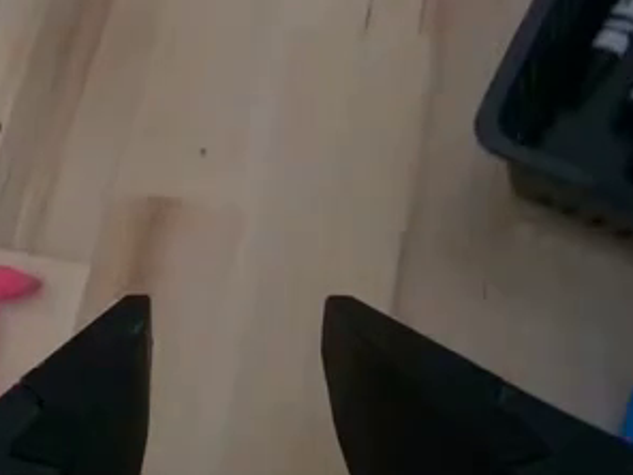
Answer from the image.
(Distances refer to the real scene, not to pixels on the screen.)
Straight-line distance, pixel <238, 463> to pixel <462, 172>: 0.105 m.
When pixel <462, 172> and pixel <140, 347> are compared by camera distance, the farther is pixel <462, 172>.
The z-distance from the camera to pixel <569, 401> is 0.194 m.
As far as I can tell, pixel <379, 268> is 0.207 m from the camera.
